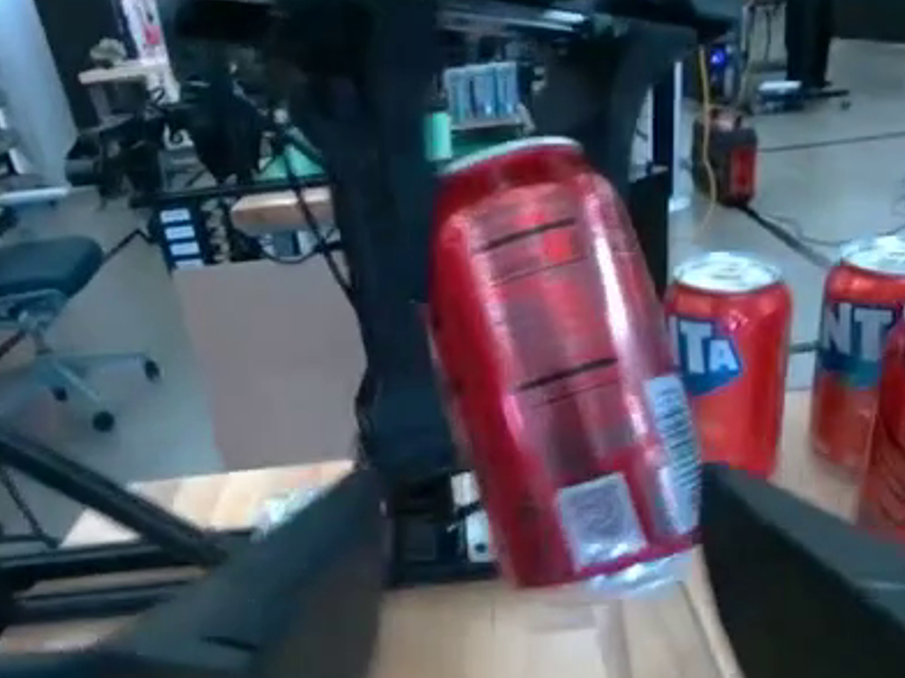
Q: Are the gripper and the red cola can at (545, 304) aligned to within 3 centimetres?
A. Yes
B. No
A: A
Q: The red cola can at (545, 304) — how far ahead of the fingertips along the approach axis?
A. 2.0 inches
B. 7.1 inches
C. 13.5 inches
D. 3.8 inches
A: D
